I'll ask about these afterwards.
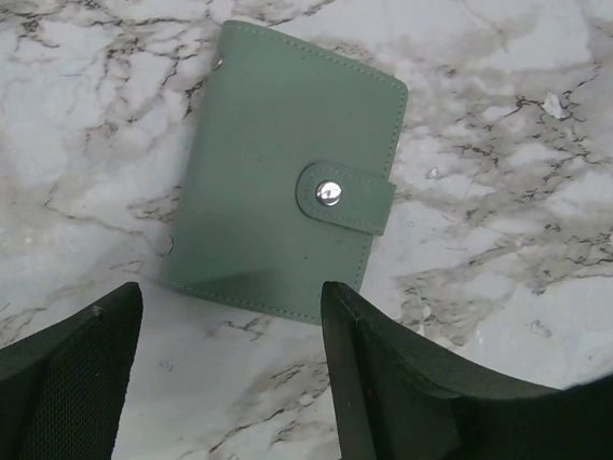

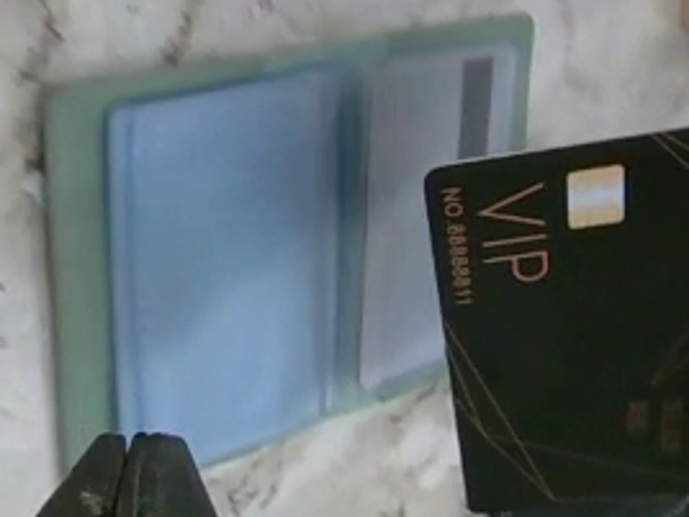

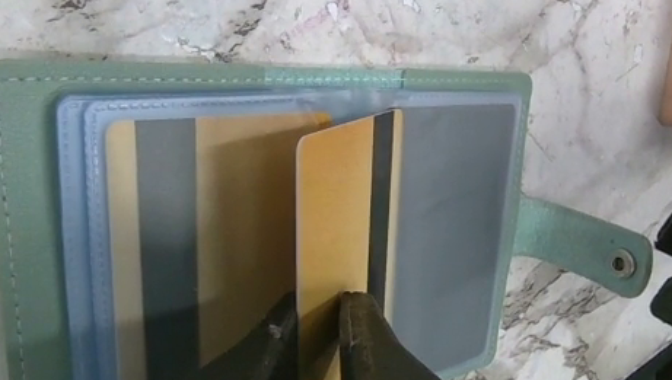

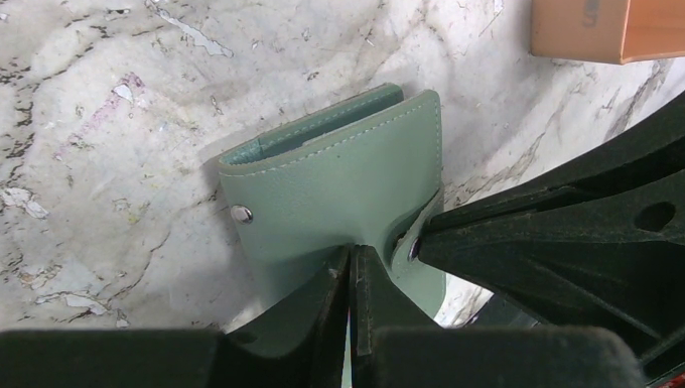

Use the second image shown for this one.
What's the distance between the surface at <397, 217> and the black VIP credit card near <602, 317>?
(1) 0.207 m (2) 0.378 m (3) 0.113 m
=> (3) 0.113 m
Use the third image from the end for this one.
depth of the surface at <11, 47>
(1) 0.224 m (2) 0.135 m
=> (1) 0.224 m
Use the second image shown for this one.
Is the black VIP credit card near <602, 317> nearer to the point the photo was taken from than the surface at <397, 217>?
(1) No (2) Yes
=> (2) Yes
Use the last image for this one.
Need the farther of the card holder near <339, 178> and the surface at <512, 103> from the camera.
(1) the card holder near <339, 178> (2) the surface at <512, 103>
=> (2) the surface at <512, 103>
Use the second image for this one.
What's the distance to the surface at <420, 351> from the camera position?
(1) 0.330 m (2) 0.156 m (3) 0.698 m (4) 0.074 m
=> (1) 0.330 m
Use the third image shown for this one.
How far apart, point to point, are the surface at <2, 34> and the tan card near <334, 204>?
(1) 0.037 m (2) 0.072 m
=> (2) 0.072 m
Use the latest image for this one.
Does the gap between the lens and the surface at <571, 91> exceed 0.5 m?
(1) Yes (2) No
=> (2) No
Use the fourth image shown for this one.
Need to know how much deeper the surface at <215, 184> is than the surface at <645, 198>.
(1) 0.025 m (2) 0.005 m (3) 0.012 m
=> (1) 0.025 m
